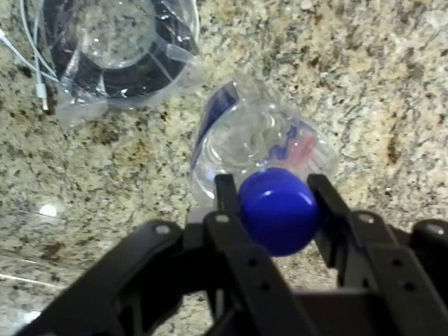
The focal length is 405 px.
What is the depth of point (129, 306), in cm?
9.6
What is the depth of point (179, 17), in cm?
35.1
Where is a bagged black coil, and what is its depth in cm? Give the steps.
Position in the image: (115, 84)
Endpoints: (43, 45), (197, 41)
Size in the image = √((197 - 43)² + (45 - 41)²) = 154 px
Actual size ≈ 13.6 cm
Depth = focal length × actual size / size in the image = 405 × 13.6 / 154 = 35.8 cm
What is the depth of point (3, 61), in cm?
39.2
